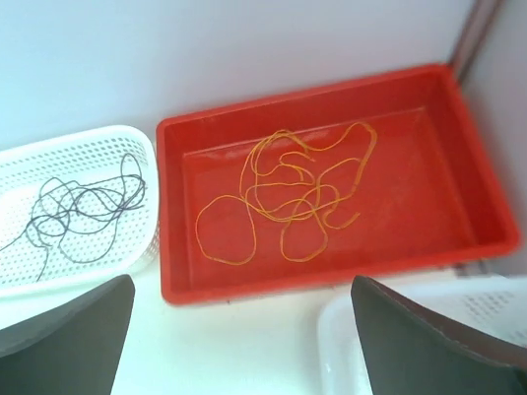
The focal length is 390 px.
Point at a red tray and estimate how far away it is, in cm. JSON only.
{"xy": [428, 201], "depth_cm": 55.0}
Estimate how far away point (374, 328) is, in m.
0.12
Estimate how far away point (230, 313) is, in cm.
54.3
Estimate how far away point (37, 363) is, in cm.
8.3
